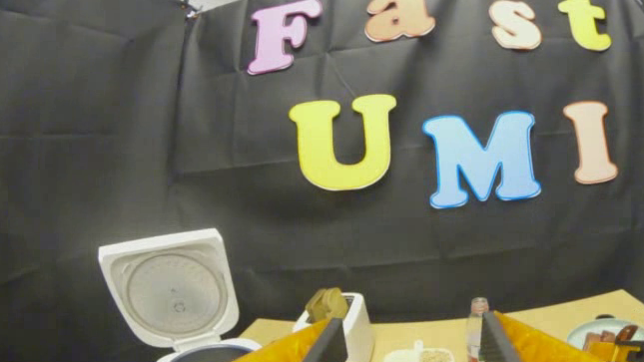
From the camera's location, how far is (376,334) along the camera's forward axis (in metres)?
0.81

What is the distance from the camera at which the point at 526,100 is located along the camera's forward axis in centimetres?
83.0

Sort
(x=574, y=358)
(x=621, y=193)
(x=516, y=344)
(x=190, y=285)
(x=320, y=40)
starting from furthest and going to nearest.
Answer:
(x=320, y=40)
(x=621, y=193)
(x=190, y=285)
(x=516, y=344)
(x=574, y=358)

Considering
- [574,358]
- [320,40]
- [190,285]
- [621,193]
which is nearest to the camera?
[574,358]

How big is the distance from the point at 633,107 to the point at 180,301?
1.45 m

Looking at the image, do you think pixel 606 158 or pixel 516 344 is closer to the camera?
pixel 516 344

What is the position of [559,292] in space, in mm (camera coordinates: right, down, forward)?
(743, 428, 759)

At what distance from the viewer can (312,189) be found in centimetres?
102.3

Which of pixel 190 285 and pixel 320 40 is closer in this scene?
pixel 190 285

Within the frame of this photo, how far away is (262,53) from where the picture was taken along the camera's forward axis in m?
1.10

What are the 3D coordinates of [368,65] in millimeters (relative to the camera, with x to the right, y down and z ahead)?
(137, -436, 986)

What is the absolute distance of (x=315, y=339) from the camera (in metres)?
0.13

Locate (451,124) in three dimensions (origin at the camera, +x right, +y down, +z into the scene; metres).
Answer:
(0.393, -0.204, 0.907)

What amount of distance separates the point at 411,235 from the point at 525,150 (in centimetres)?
47.4

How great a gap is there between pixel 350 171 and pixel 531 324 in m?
0.75

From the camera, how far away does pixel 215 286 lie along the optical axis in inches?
23.50

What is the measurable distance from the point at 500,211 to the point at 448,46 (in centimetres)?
64.4

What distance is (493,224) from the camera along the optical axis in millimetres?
858

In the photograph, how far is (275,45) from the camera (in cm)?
108.4

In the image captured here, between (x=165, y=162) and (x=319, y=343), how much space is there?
118.4cm

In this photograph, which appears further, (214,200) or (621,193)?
(214,200)

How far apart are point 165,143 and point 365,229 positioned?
0.84 meters

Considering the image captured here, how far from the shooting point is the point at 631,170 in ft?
2.20
